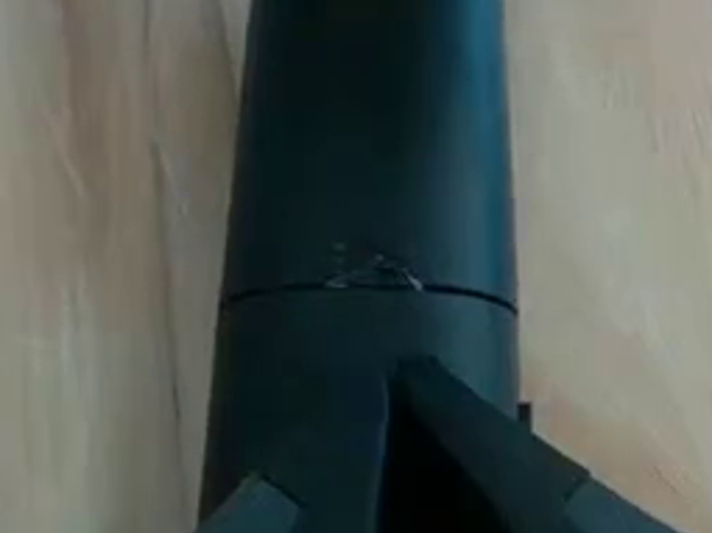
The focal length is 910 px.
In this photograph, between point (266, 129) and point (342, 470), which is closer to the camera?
point (342, 470)

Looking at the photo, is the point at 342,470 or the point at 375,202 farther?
the point at 375,202

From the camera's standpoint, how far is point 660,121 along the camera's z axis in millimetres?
137

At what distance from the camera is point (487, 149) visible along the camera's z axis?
0.125 meters

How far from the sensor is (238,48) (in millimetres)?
145

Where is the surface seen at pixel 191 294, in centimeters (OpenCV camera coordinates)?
(-2.4, 0.4, 12.9)

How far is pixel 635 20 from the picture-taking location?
0.144m

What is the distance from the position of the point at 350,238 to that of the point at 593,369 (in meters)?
0.038

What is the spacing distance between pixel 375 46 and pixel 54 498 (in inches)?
2.96

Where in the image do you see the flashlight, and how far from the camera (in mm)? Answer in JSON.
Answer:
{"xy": [364, 143], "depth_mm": 120}

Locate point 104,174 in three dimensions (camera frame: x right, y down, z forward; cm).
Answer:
(-3.8, -1.4, 13.6)

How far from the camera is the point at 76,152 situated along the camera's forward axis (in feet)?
0.451

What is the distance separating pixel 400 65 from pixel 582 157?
1.23 inches

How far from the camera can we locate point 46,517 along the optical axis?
117 mm

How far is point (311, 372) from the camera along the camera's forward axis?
109mm

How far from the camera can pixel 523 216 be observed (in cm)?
13.3

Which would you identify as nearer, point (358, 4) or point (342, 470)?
point (342, 470)

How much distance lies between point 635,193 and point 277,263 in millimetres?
54
